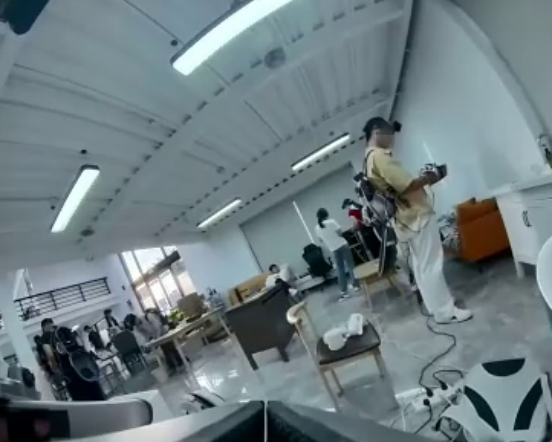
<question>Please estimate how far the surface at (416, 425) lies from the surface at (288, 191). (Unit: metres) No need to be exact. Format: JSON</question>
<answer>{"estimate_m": 4.5}</answer>
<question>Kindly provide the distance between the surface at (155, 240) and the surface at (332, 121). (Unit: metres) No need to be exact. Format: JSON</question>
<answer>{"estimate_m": 4.1}</answer>
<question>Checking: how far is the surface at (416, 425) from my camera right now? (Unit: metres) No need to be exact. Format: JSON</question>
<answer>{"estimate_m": 0.7}</answer>
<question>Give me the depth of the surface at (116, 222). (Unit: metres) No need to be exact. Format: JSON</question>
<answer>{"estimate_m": 3.7}</answer>
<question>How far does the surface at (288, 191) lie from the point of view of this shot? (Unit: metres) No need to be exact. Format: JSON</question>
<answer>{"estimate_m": 4.9}</answer>
